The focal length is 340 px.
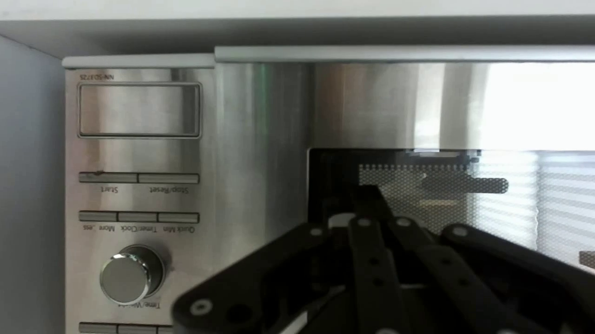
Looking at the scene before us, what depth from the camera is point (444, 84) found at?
0.587 feet

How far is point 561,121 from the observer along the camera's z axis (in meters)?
0.178

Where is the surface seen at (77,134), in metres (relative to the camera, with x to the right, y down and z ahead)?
(-0.121, -0.018, 0.185)

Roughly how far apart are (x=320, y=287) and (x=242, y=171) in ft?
0.269

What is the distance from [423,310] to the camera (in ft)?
0.284

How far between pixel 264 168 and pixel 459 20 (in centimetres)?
12.2

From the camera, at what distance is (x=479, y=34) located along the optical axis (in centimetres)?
18.0

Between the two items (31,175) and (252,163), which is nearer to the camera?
(252,163)

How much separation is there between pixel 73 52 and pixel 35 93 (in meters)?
0.035

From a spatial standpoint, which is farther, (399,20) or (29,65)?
(29,65)

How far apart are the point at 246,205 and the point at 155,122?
6.6 centimetres

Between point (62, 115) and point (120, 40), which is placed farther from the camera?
point (62, 115)

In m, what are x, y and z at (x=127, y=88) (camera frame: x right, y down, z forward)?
(-0.093, -0.043, 0.183)

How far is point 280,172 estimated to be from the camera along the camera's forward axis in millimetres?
182

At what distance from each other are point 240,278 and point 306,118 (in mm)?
105

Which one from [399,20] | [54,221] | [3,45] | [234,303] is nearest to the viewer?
[234,303]

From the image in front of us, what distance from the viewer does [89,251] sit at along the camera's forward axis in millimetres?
186

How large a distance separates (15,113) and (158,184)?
0.103 meters

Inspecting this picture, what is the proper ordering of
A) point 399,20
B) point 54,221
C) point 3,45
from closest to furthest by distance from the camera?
point 399,20
point 3,45
point 54,221

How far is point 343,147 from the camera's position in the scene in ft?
0.593

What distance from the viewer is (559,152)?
0.178 metres

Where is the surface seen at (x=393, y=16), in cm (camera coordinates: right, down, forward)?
(4.5, -7.3, 16.5)

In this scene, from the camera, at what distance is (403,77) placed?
0.589 feet
